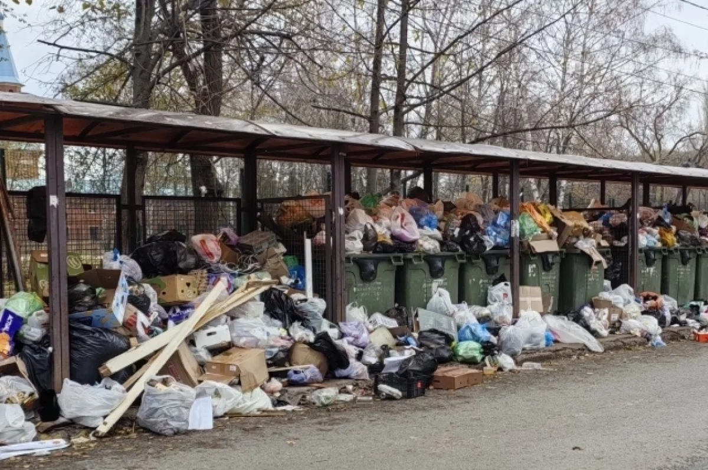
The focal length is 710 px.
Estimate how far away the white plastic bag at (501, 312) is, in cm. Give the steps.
Opposite edges: (487, 307), (512, 307)
Real size ≈ 32.4 cm
Apparent size = 512 − 487 = 25 px
Distance = focal length × real size ÷ apparent size = 710 × 32.4 ÷ 25 = 920.2 cm
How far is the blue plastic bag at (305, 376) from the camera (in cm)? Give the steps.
Opposite edges: (286, 378), (323, 375)
Real size ≈ 35.7 cm
Apparent size = √((323 − 286)² + (378 − 375)²) = 37 px
Distance = focal length × real size ÷ apparent size = 710 × 35.7 ÷ 37 = 685.1 cm
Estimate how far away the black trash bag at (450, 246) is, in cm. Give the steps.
Opposite edges: (440, 247), (460, 248)
Real size ≈ 26.2 cm
Apparent size = √((460 − 440)² + (248 − 247)²) = 20 px
Distance = focal length × real size ÷ apparent size = 710 × 26.2 ÷ 20 = 930.1 cm
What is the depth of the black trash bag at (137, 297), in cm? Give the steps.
Opposite edges: (128, 278), (147, 315)
Real size ≈ 40.0 cm
Apparent size = √((147 − 128)² + (315 − 278)²) = 42 px
Distance = focal length × real size ÷ apparent size = 710 × 40.0 ÷ 42 = 676.2 cm
